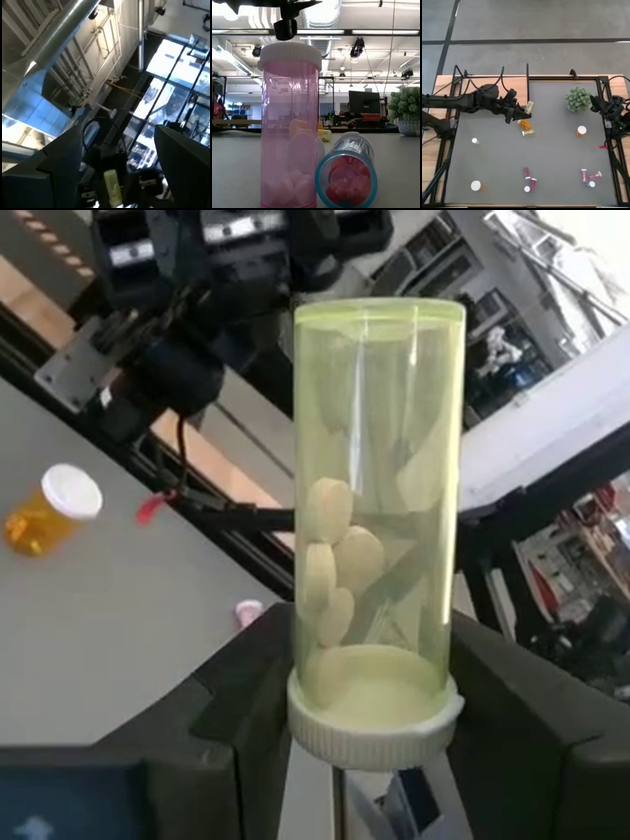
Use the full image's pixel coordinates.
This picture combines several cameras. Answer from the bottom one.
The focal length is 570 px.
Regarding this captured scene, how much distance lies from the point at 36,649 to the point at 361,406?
386 millimetres

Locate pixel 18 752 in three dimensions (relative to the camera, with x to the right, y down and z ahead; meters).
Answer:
(-0.019, 0.015, 0.036)

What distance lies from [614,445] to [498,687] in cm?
52.7

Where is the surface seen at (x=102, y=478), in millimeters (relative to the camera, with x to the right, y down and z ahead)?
(-203, -44, 540)

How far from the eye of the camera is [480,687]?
0.080m

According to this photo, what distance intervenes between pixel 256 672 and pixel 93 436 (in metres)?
0.530

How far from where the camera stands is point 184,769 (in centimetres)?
4.5

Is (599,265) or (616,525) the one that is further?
(616,525)

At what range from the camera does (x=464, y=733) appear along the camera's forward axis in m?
0.086

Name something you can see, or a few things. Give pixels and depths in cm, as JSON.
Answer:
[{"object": "yellowish bottle", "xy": [373, 525], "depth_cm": 7.7}]

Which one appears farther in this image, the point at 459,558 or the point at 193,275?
the point at 459,558

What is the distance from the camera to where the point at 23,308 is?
0.590m

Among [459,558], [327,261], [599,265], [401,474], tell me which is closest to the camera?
[401,474]

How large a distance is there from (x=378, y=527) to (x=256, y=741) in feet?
0.103

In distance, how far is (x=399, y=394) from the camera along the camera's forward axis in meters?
0.072

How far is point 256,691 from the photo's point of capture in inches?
2.80

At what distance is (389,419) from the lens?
0.073 m

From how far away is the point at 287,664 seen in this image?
3.50 inches
